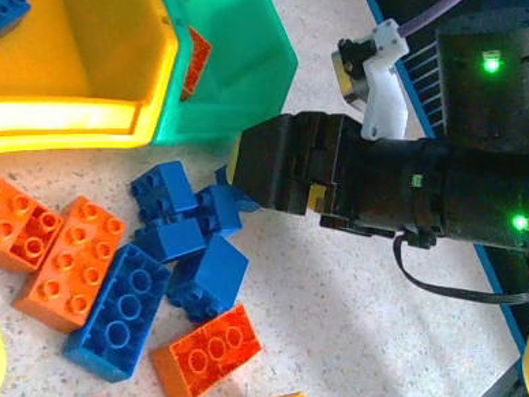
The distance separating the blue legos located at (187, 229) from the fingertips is 0.23 m.
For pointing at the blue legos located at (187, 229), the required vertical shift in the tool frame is down.
